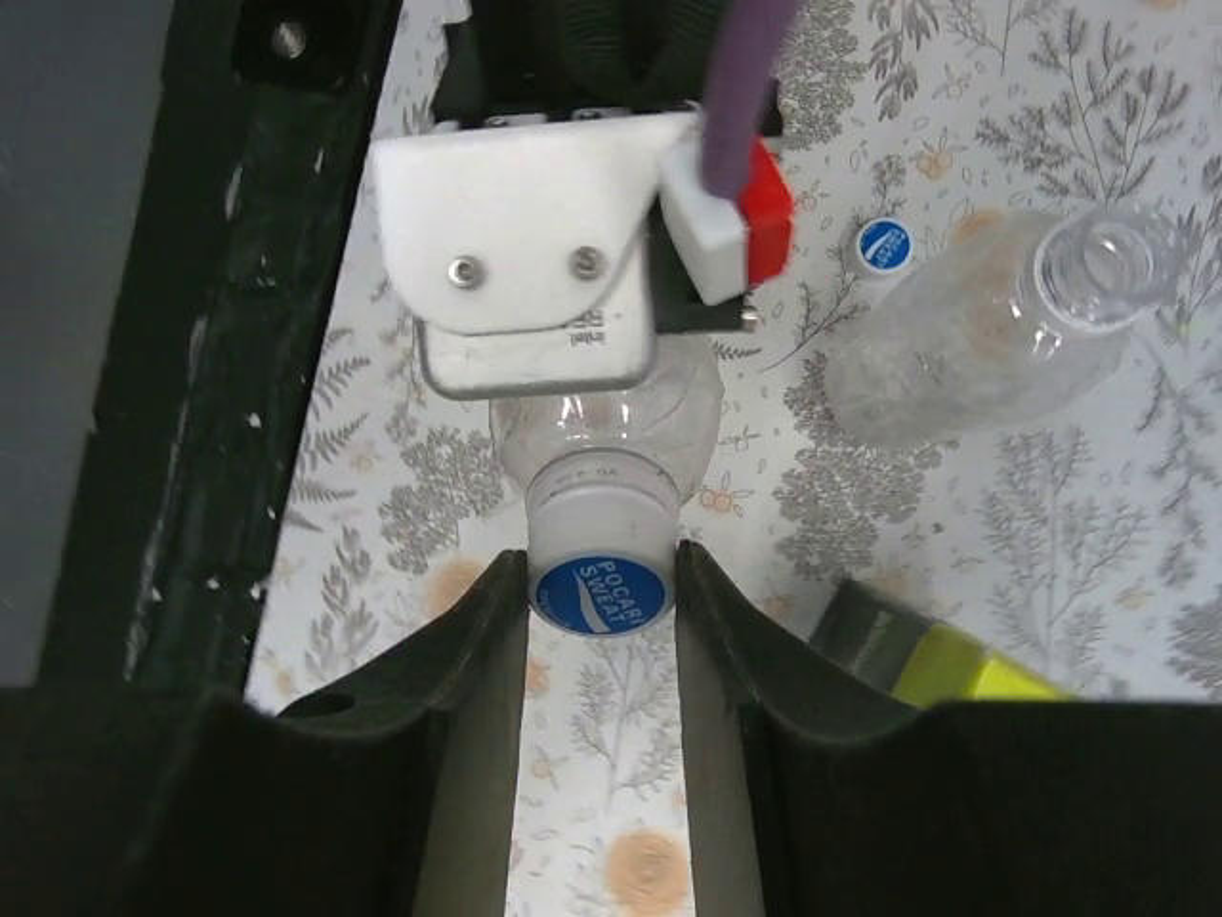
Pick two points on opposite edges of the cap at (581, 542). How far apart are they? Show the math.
Real size ≈ 2.9 cm
Edge pixels: (527, 542), (674, 542)
Apparent size = 674 - 527 = 147 px
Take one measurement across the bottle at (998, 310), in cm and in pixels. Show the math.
Real size ≈ 6.0 cm
Edge pixels: (959, 243), (1056, 409)
Apparent size = √((1056 - 959)² + (409 - 243)²) = 192 px
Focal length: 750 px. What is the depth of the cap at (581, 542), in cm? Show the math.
Depth = focal length × real size / apparent size = 750 × 2.9 / 147 = 14.8 cm
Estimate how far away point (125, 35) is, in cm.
43.0
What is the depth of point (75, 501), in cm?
42.2
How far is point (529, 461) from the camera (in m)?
0.162
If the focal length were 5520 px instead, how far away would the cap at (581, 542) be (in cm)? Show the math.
Depth = focal length × real size / apparent size = 5520 × 2.9 / 147 = 108.9 cm
